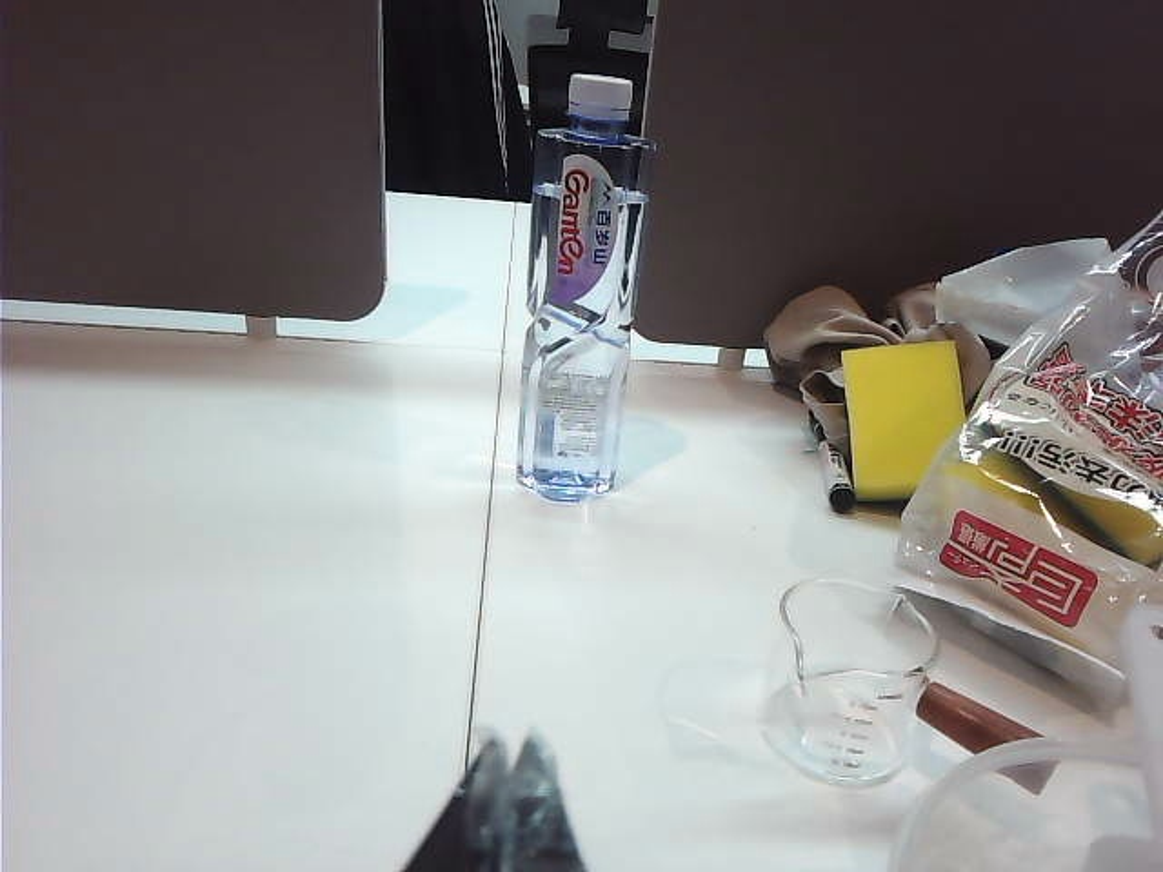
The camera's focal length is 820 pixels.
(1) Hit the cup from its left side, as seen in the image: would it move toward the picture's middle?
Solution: no
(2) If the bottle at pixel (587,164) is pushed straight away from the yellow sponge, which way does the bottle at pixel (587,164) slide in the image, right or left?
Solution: left
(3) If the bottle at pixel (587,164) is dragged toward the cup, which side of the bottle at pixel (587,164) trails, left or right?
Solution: left
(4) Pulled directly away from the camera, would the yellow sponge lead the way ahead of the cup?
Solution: yes
